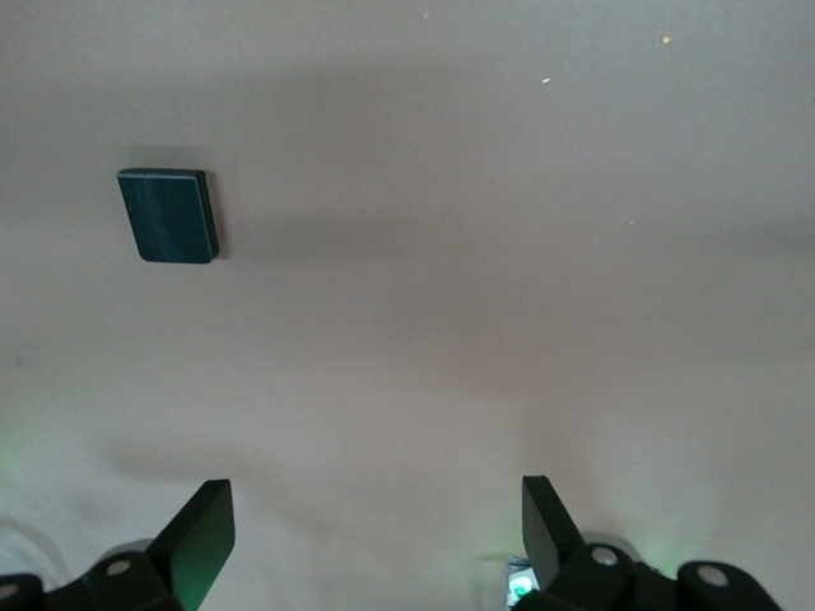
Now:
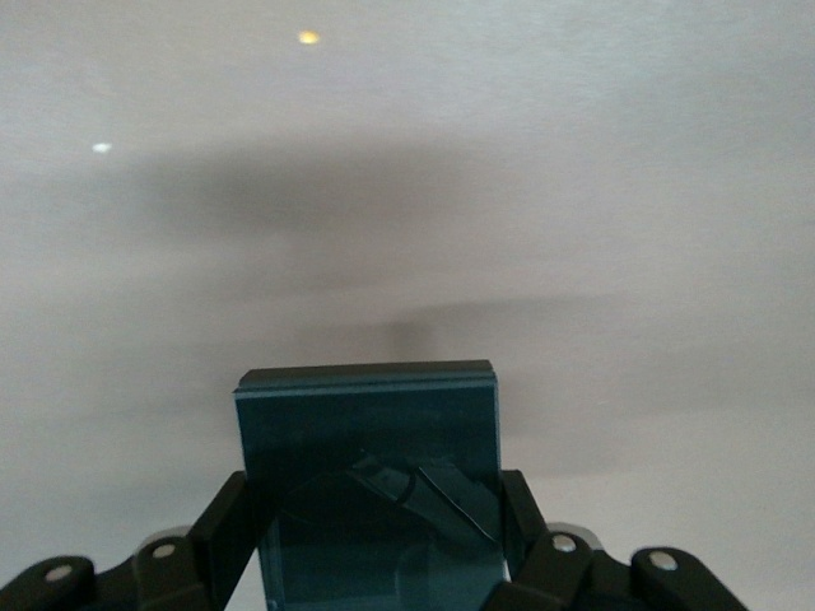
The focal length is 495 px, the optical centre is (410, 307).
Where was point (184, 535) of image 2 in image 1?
on the gripper
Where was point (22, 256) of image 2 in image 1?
[484, 128]
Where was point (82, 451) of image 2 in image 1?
[468, 238]
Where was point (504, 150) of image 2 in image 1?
[744, 102]
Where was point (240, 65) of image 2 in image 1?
[631, 46]
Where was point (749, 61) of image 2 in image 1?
out of view
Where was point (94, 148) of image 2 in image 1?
[544, 78]
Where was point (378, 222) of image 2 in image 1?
[670, 131]
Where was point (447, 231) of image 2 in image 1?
[702, 140]
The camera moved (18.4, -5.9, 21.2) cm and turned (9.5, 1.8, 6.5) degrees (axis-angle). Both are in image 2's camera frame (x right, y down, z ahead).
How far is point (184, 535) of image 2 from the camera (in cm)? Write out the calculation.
In image 1: it moves with the camera, so can't triangulate
Depth ≈ 11.6 cm
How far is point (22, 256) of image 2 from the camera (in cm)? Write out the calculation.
In image 1: (484, 128)
Lens distortion: small
Corrected for the turn = (484, 128) rotated by (-9.5, -1.8, -6.5) degrees = (450, 211)
Parallax in x = 450 - 22 = 428 px
Pixels from centre = 450 - 410 = 40 px
Depth = (focal length · move right - pixels from centre · move ahead) / parallax = (495 · 18.4 - 40 · 21.2) / 428 = (9108 - 848) / 428 = 8260 / 428 = 19.3 cm
